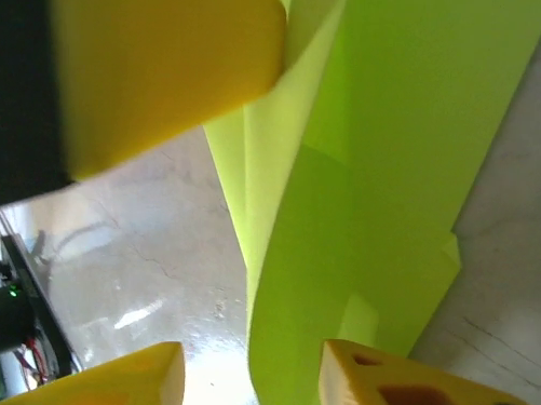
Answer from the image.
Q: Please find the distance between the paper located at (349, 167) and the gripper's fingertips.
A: About 4.9 cm.
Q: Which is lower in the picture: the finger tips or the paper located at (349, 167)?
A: The finger tips.
